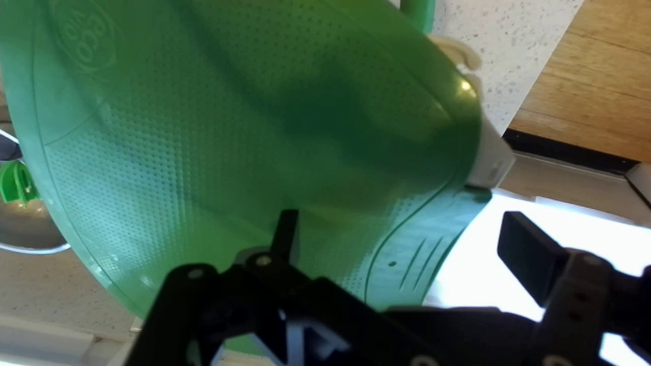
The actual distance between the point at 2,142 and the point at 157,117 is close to 387 mm.
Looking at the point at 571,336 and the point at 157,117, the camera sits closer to the point at 571,336.
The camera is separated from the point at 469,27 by 331 mm.
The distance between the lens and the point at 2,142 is 404 mm.
